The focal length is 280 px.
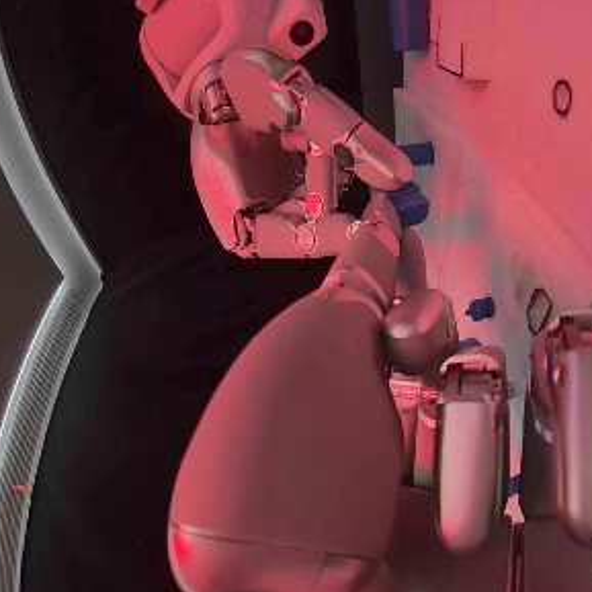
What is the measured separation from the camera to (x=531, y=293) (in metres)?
0.109

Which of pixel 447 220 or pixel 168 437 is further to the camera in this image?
pixel 168 437

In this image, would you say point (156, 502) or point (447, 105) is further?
point (156, 502)

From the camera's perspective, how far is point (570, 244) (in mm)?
77

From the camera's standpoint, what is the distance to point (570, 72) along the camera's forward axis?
5.7 cm

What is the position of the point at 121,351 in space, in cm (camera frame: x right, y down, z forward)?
(-79.6, 17.9, 114.5)

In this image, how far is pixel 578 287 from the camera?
7.4 cm

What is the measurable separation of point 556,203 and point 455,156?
11.4 centimetres

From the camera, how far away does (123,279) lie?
1476 millimetres

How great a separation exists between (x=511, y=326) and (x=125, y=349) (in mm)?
1358

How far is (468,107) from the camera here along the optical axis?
151mm

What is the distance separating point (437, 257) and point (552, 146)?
18.1 centimetres

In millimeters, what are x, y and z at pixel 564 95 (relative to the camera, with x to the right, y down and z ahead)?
(98, -68, 63)

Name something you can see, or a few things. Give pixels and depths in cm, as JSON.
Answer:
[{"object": "blue block", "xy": [408, 13], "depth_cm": 17.0}]

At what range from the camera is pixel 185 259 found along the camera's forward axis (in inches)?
51.22

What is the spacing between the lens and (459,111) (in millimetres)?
164

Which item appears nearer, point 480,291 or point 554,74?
point 554,74

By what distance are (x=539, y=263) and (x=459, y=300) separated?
0.120 metres
